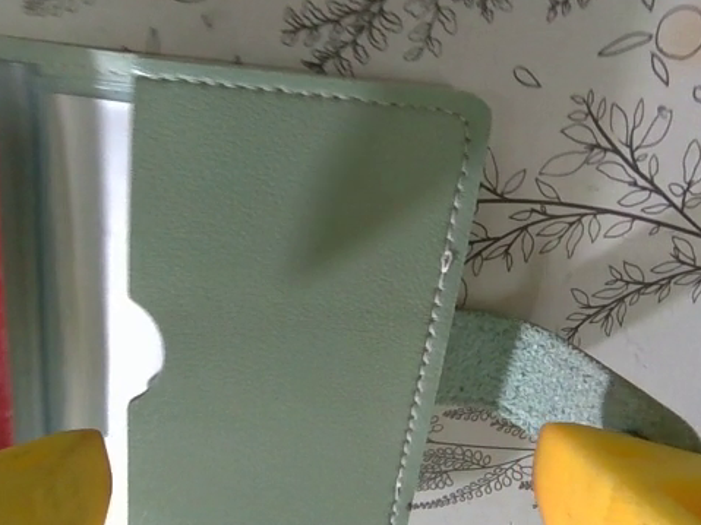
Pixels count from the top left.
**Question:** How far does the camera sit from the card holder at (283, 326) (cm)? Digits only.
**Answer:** 10.3

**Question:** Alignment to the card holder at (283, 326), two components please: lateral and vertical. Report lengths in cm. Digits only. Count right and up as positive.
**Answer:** (-0.7, 1.3)

